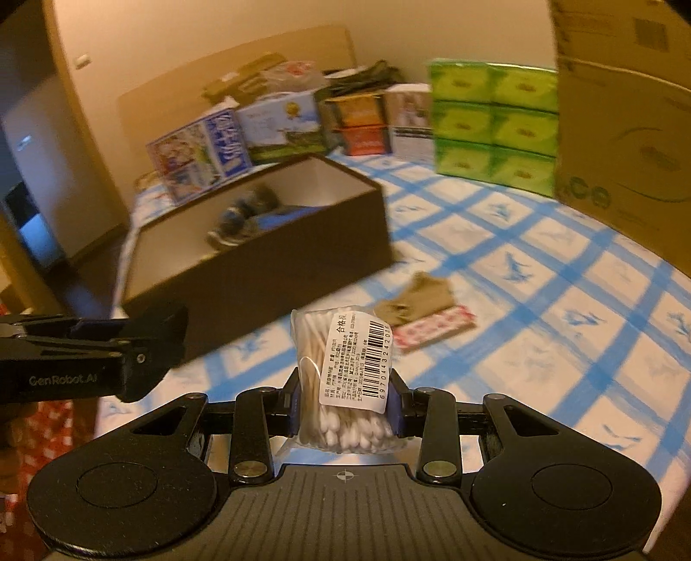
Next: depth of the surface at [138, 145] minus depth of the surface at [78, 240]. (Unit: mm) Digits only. -937
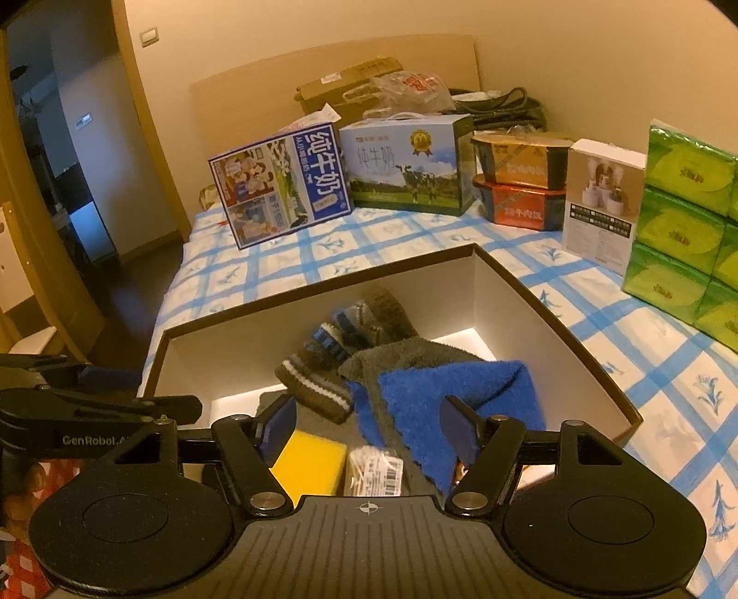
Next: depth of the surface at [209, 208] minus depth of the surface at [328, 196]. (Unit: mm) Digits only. 353
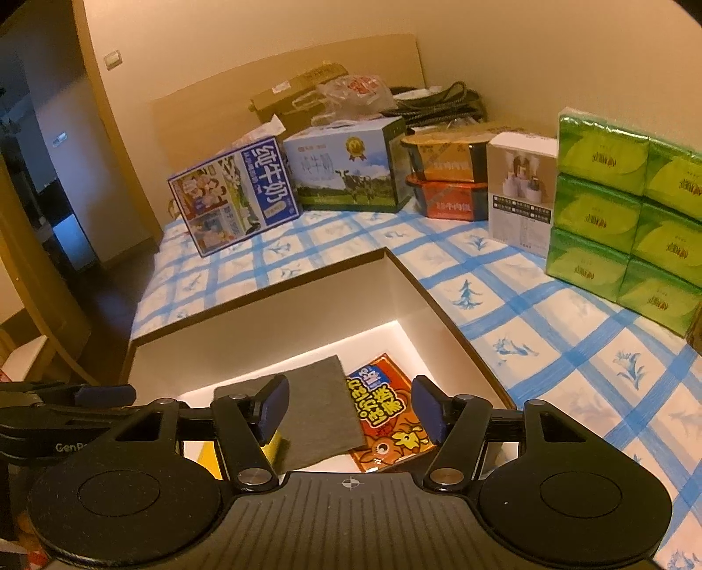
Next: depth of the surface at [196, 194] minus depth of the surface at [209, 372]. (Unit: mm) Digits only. 279
